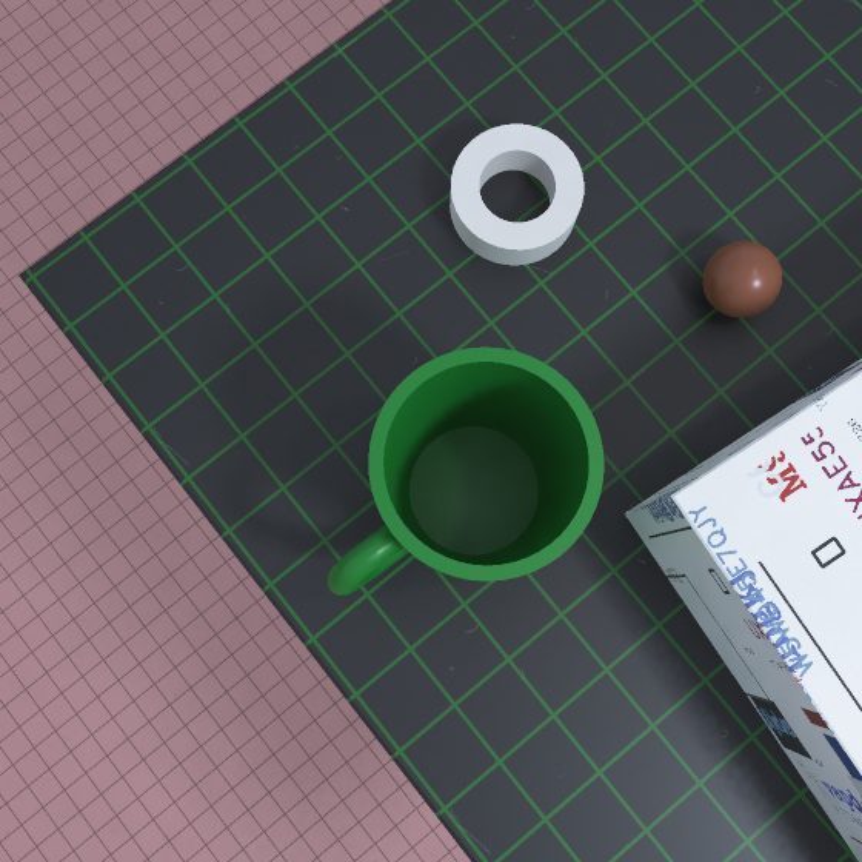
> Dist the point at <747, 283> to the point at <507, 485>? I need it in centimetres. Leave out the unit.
13
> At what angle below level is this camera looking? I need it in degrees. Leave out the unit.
81
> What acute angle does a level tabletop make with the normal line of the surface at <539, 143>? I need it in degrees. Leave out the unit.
90
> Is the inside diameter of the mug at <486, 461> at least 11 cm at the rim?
Nope.
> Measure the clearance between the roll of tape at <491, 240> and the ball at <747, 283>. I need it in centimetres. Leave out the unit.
6
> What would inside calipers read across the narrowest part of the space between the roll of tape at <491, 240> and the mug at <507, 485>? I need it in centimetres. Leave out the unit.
6
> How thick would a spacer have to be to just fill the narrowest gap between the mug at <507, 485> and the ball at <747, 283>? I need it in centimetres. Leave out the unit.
9
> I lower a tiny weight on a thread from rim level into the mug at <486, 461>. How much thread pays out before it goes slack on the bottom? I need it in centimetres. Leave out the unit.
9
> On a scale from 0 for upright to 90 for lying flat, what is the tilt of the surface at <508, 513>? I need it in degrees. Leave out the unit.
90
